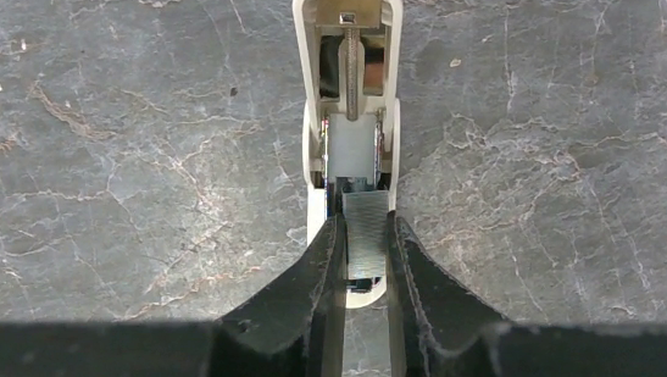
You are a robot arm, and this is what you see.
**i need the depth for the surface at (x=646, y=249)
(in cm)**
roughly 16.7 centimeters

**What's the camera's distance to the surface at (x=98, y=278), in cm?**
roughly 18.1 centimeters

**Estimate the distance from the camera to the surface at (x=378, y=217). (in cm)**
roughly 15.2 centimeters

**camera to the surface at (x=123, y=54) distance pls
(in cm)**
roughly 17.1 centimeters

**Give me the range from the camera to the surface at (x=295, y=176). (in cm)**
roughly 17.2 centimeters

